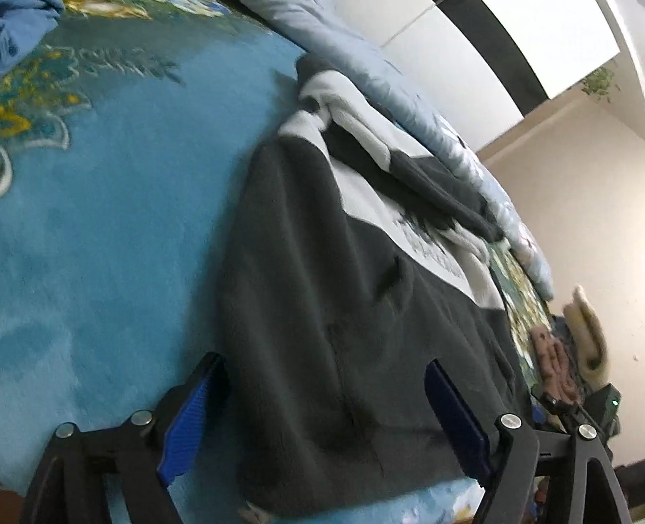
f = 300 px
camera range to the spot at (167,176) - 0.14 m
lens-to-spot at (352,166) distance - 0.28 m
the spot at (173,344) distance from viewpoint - 0.10 m
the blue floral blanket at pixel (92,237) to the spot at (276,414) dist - 0.10 m
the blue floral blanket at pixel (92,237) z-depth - 0.10 m
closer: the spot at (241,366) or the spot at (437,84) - the spot at (241,366)
